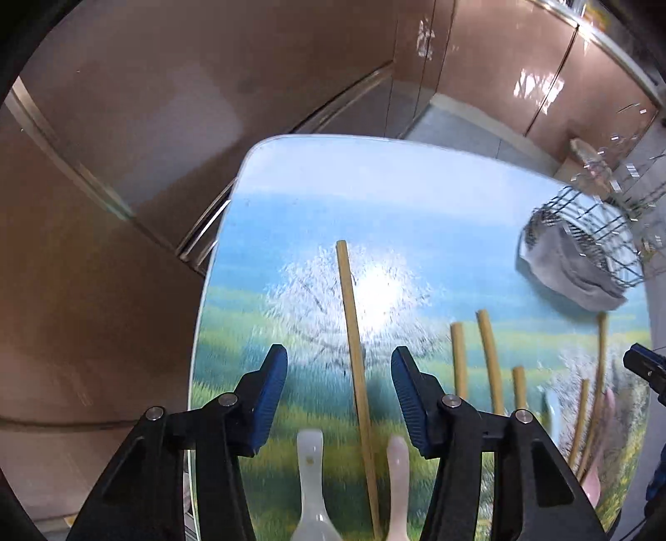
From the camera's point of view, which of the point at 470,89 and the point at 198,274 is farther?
the point at 470,89

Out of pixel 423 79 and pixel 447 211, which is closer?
pixel 447 211

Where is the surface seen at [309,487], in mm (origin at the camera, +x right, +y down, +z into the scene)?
(-19, 139, 133)

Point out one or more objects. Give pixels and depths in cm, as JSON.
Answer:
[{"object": "pale pink spoon", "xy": [398, 470], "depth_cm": 13.5}, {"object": "worktop", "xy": [416, 200], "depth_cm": 21.7}, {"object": "white spoon", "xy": [311, 470], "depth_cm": 13.8}]

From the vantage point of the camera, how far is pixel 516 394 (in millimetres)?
158

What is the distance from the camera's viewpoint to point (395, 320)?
7.20 inches

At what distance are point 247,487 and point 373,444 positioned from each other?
0.10 m

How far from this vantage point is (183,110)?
0.498 feet

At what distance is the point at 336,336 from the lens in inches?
7.07

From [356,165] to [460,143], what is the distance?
93.1 centimetres

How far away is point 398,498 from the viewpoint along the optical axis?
0.417 ft

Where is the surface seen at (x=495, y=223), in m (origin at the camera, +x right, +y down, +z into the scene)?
(0.153, -0.058, 0.210)

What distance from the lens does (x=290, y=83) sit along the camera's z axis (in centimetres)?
23.9

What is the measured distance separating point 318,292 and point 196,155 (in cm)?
17.9

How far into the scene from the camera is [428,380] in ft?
0.29

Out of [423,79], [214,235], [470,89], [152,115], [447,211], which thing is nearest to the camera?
[152,115]

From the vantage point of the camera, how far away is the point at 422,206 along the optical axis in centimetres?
21.5

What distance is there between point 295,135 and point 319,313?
7.91 inches
